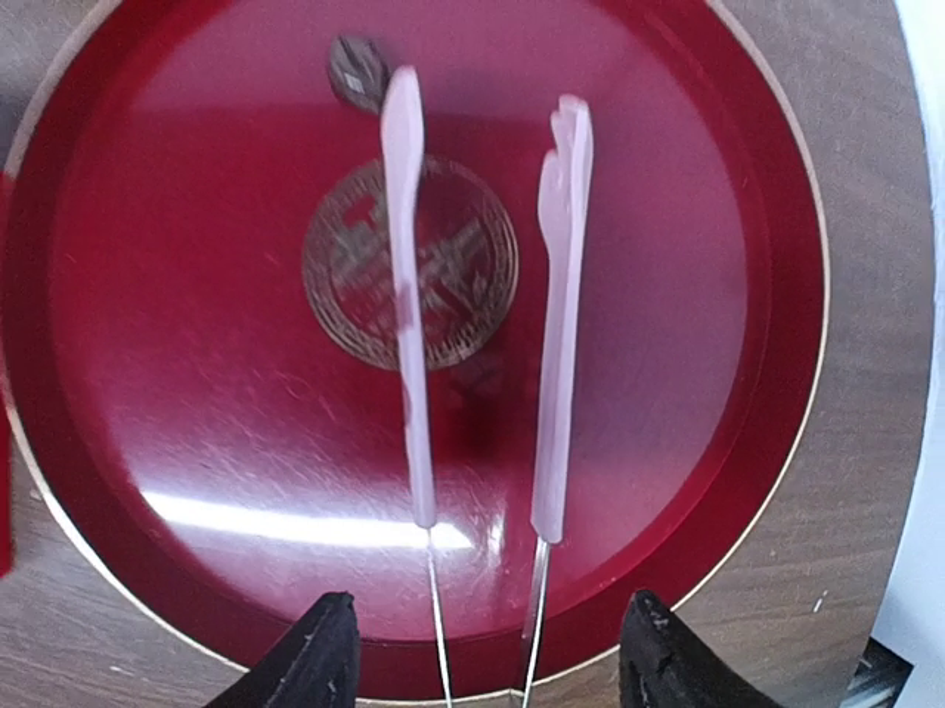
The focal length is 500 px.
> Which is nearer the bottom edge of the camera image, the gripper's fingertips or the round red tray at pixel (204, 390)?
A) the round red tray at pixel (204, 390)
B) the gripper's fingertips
B
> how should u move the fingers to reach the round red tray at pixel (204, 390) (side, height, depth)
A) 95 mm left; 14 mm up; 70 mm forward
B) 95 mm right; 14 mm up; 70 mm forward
A
